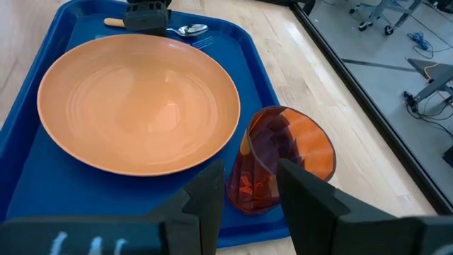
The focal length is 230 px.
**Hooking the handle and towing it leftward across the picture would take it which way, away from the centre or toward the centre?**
Away from the centre.

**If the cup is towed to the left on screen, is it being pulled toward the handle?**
Yes.

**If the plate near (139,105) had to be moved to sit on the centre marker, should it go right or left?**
Right.

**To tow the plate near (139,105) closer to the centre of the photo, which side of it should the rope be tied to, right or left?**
Right.

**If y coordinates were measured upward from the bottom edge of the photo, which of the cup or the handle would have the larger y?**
The handle.

